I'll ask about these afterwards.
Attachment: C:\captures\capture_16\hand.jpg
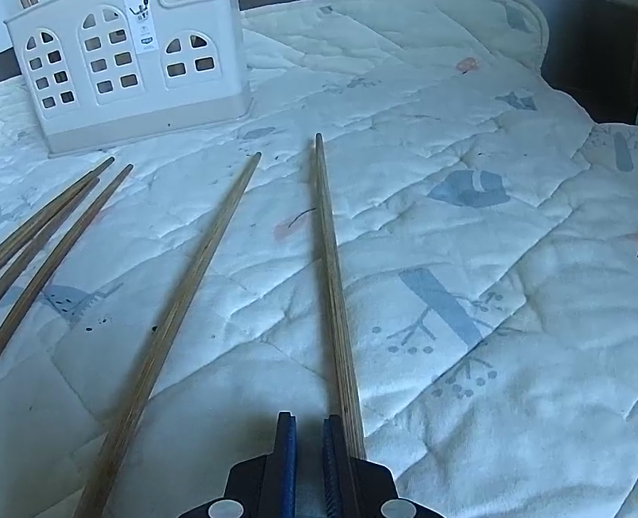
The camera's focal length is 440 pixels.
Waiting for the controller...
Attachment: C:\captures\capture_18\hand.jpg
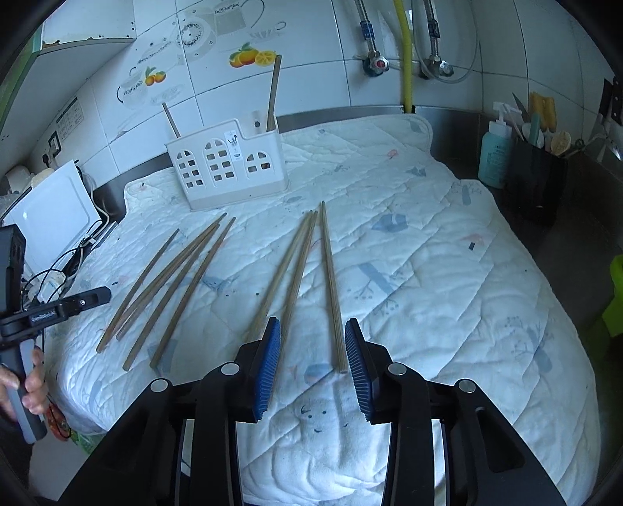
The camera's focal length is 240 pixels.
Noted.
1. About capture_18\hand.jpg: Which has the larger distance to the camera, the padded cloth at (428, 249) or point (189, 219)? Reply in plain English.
It would be point (189, 219).
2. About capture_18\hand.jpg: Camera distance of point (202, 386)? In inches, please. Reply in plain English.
About 2.5 inches.
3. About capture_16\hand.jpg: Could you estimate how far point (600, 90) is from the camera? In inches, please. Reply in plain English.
Estimated at 16.5 inches.
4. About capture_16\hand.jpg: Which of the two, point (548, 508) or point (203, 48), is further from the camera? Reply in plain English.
Point (203, 48), by depth.
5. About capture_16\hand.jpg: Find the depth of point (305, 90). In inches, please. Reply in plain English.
Maybe 15.0 inches.
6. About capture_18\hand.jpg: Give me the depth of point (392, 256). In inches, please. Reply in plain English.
Looks like 8.8 inches.
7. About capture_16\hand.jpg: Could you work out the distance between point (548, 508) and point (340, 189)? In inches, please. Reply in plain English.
Looks like 7.0 inches.
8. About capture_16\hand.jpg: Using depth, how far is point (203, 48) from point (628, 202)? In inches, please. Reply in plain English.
Around 11.9 inches.
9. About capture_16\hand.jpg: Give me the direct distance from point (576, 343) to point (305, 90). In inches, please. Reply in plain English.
Best guess: 12.7 inches.
